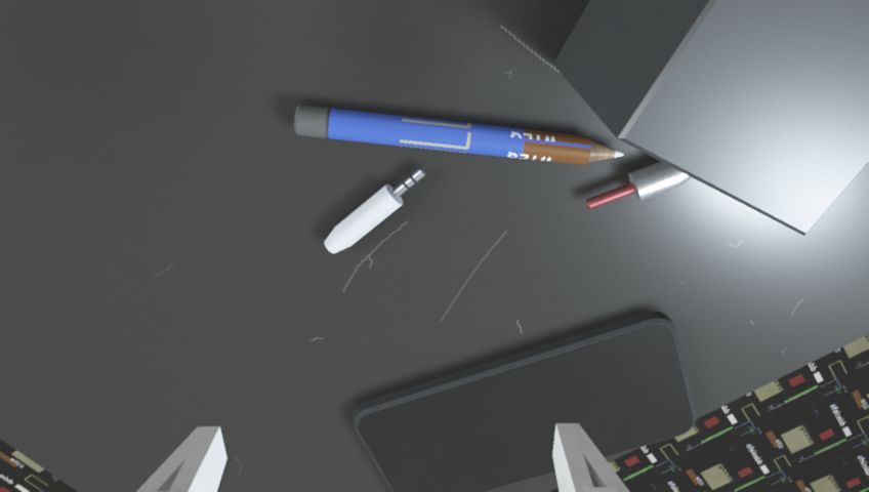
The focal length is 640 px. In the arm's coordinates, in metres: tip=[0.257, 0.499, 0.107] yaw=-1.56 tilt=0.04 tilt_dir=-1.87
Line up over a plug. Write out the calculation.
Plug: at (370, 213)
Where the gripper would land: (396, 207)
Gap right in the picture: about -0.009 m
Gap up in the picture: about -0.002 m
Picture right, in the arm's axes = (cos(yaw), sin(yaw)) = (cos(-1.56), sin(-1.56)) = (0.011, -1.000)
Picture up, in the arm's axes = (-sin(yaw), cos(yaw)) = (1.000, 0.011)
Move = gap right * picture right + gap up * picture up = -0.009 * (0.011, -1.000) + (-0.002) * (1.000, 0.011) = (-0.002, 0.009) m
Goal = tip + move = (0.257, 0.499) + (-0.002, 0.009) = (0.255, 0.508) m
Distance to move = sqrt((-0.002)^2 + 0.009^2) = 0.009 m
Lined up to begin with (within 0.02 m)? 0.009 < 0.02, so yes
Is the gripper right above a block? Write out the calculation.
Block: at (734, 93)
Where the gripper would land: (396, 207)
Gap right in the picture: about 0.080 m
Gap up in the picture: about 0.058 m
Picture right, in the arm's axes = (cos(yaw), sin(yaw)) = (cos(-1.56), sin(-1.56)) = (0.011, -1.000)
Picture up, in the arm's axes = (-sin(yaw), cos(yaw)) = (1.000, 0.011)
Move = gap right * picture right + gap up * picture up = 0.080 * (0.011, -1.000) + 0.058 * (1.000, 0.011) = (0.059, -0.079) m
Goal = tip + move = (0.257, 0.499) + (0.059, -0.079) = (0.316, 0.420) m
Distance to move = sqrt(0.059^2 + (-0.079)^2) = 0.099 m
Lined up (within 0.02 m)? 0.099 >= 0.02, so no
